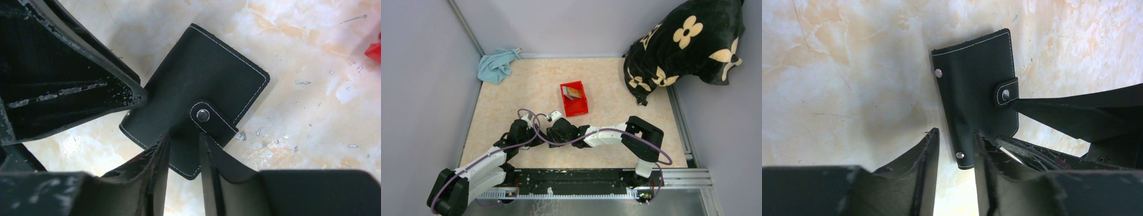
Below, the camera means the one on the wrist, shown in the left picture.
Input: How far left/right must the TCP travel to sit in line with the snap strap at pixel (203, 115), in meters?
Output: Something like 0.014 meters to the right.
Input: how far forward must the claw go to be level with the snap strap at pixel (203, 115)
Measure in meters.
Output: 0.015 meters in the pointing direction.
